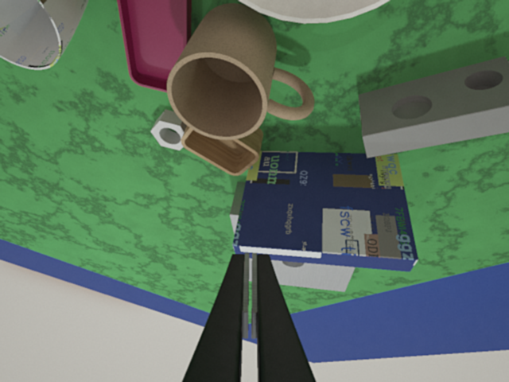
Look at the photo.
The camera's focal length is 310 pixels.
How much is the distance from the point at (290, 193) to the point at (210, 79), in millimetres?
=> About 139 millimeters
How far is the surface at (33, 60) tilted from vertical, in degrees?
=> About 7°
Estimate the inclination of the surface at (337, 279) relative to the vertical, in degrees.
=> About 90°
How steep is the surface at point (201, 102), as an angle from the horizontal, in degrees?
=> About 89°
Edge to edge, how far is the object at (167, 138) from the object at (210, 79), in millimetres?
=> About 66 millimeters
